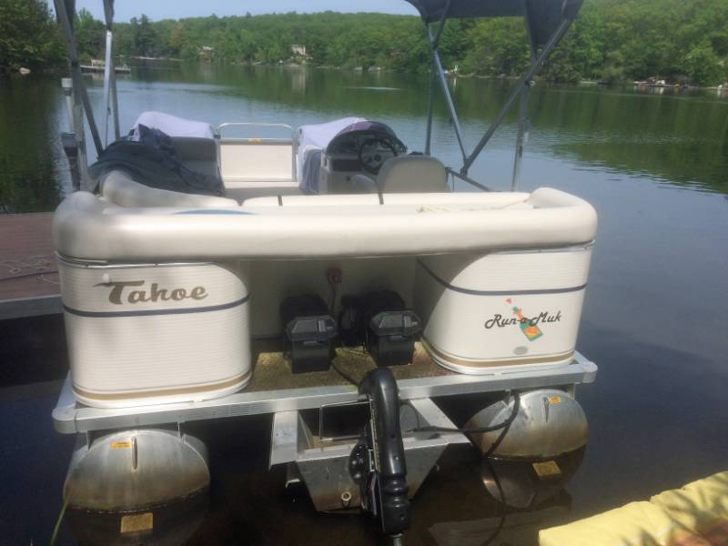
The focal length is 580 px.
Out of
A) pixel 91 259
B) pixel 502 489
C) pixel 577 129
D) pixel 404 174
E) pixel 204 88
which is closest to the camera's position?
pixel 91 259

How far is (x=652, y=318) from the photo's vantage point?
19.3 ft

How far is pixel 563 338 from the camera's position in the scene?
122 inches

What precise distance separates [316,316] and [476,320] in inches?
32.0

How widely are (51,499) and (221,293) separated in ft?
5.18

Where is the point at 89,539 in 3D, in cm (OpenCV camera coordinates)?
(-128, 124, 272)

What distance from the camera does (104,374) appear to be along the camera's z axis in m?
2.49

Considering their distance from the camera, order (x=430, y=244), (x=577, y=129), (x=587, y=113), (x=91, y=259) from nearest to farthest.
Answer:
(x=91, y=259), (x=430, y=244), (x=577, y=129), (x=587, y=113)

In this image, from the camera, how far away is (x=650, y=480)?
3.46 meters

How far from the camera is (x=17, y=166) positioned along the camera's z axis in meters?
13.5

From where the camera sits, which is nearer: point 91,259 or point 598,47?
point 91,259

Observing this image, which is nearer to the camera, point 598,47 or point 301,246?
point 301,246

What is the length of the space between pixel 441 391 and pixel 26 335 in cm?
351

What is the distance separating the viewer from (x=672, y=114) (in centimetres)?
3184

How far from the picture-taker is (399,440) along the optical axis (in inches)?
97.7

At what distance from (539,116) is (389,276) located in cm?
2598

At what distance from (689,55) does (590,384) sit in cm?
7454

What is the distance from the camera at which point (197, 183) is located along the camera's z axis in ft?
15.7

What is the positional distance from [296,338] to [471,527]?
51.8 inches

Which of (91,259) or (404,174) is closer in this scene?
(91,259)

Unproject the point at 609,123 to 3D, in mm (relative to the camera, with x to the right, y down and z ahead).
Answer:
(11044, -6741, 26203)

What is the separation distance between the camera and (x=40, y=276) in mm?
4676

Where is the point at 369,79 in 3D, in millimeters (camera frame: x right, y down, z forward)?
(502, -19411, 58406)
